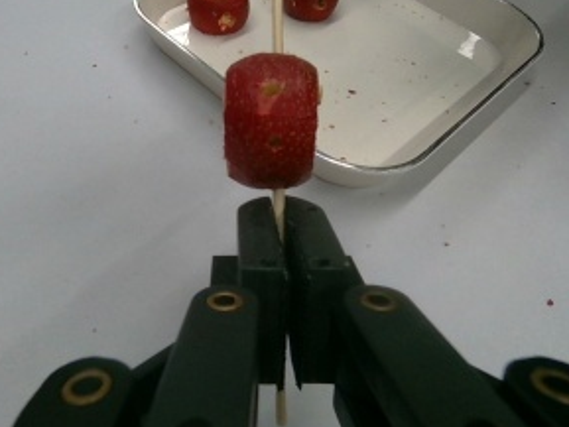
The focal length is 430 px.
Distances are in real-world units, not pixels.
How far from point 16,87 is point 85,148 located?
47 millimetres

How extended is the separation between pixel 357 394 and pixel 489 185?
0.442 feet

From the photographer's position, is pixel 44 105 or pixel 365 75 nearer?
pixel 44 105

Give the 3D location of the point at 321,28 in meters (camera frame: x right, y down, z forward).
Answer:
(0.018, -0.092, 0.215)

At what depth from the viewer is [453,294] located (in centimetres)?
14.8

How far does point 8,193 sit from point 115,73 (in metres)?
0.071

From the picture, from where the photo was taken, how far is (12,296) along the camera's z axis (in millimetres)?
121

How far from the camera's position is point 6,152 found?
0.148m

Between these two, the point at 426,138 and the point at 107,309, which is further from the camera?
the point at 426,138

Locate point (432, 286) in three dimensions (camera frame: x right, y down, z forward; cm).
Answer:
(4.8, 2.4, 14.9)

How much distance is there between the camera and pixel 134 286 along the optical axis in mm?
130

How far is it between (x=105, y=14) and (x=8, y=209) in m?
0.117

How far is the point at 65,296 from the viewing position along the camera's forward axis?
12.4cm

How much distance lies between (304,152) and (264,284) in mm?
25

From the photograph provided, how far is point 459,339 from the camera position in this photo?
0.460 feet

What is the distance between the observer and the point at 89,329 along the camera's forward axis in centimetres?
12.0

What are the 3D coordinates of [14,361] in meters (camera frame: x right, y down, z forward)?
(-0.076, 0.042, 0.112)

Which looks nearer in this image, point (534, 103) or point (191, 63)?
point (191, 63)

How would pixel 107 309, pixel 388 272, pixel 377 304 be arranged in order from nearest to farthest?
pixel 377 304 < pixel 107 309 < pixel 388 272

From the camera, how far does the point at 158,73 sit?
183mm

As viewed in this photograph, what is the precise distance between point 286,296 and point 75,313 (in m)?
0.079

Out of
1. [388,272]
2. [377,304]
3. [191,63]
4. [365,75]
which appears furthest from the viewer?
[365,75]

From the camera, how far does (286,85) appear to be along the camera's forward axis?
0.075 m
